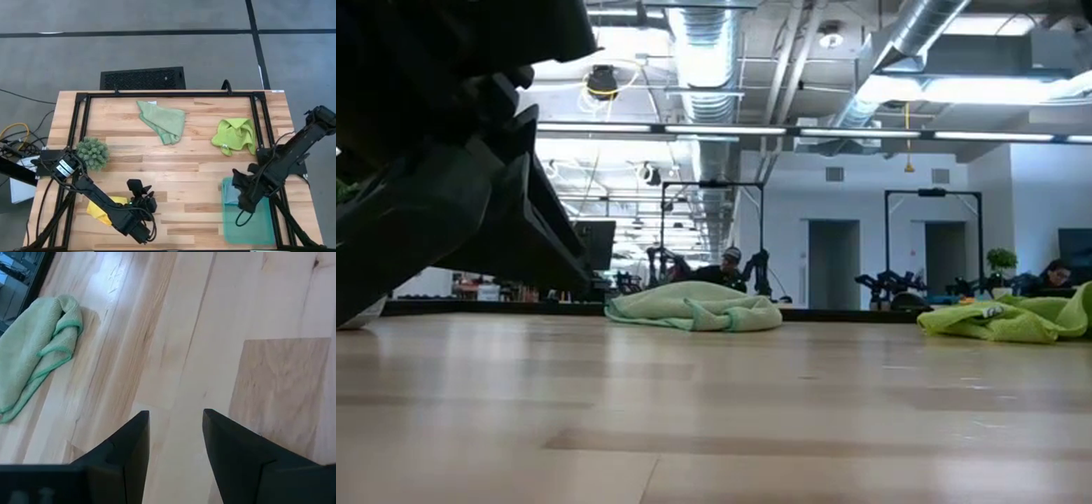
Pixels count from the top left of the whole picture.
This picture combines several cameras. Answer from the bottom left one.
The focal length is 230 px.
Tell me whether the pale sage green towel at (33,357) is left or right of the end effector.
left
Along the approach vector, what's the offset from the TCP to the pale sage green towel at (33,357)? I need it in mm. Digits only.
229
